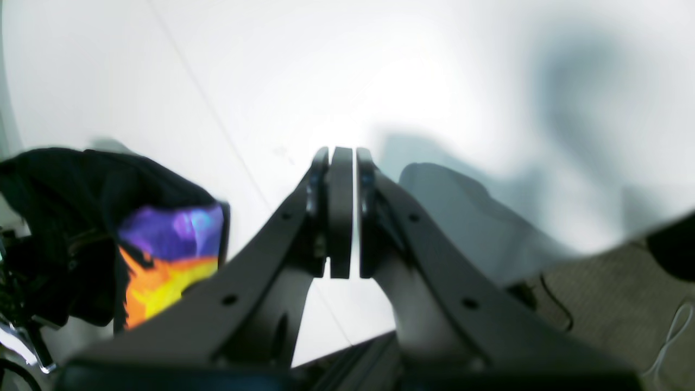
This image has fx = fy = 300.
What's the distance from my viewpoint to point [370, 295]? It's 18.0cm away.
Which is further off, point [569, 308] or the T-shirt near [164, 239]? My answer is point [569, 308].
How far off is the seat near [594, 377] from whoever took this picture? No seat in view, so I can't say.
